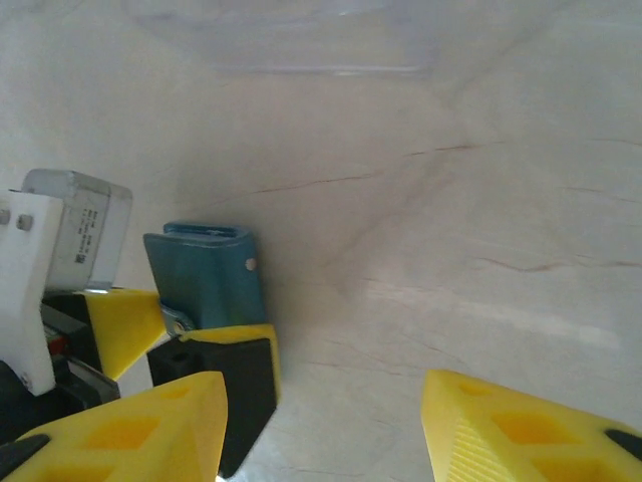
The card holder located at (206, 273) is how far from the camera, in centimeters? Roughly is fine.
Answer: I'd say 20 centimeters.
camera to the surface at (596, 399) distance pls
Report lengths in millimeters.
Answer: 154 millimeters from the camera.
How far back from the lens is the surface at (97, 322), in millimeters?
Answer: Close to 210 millimeters.
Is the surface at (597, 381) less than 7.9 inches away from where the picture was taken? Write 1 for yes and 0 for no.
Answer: 1
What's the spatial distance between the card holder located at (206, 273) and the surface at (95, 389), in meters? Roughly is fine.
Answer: roughly 0.07 meters
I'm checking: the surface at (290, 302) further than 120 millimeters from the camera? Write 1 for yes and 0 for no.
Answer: 1
